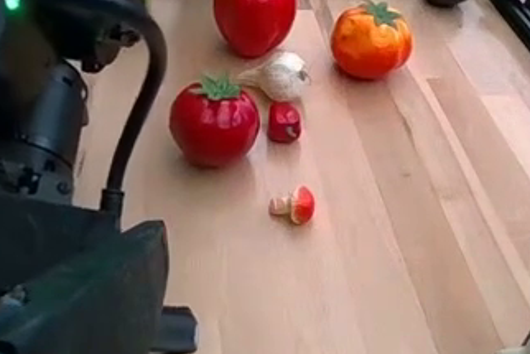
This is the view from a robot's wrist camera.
Input: Give me the depth of the tomato at (213, 122). I need it in cm.
Output: 40.6 cm.
Input: Give your best guess for how wide the tomato at (213, 122) is. I need it in cm.
Output: 6.9 cm.
Input: Order the tiny mushroom at (295, 204) and the red pepper at (255, 9) by distance to the camera: which is closest?
Output: The tiny mushroom.
